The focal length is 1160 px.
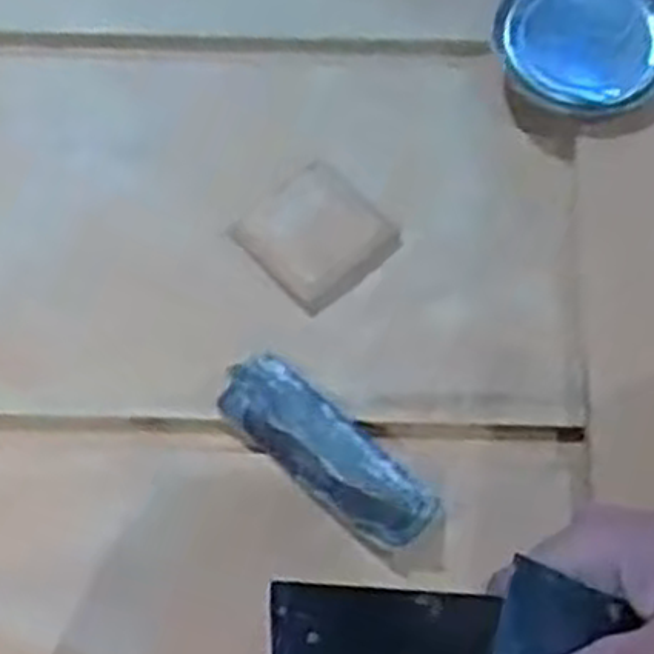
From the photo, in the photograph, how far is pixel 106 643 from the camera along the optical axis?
48.5cm

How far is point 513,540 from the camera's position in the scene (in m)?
0.510

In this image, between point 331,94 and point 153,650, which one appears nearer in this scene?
point 153,650

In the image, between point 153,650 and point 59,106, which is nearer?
point 153,650

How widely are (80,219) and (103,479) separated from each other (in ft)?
0.435

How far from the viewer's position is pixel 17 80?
0.584 m

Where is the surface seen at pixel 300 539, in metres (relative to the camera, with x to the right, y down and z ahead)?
(-0.011, 0.094, 0.508)

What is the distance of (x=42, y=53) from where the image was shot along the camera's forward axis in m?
0.609

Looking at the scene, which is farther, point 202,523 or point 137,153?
point 137,153

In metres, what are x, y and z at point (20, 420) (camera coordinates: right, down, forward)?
(-0.141, 0.043, 0.539)

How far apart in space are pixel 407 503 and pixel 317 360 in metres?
0.088

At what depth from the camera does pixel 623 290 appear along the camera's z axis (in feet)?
1.851

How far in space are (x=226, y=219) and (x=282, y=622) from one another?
279 mm

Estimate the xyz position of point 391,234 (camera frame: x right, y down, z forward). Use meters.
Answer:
(0.032, -0.045, 0.571)

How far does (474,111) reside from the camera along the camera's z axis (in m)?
0.607

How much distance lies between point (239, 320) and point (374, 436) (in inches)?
3.49

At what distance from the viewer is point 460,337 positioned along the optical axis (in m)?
0.556

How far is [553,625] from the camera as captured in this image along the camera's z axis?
1.193 feet

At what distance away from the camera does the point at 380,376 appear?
542 millimetres

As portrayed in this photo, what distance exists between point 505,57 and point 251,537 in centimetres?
27.5

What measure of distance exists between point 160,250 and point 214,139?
60mm
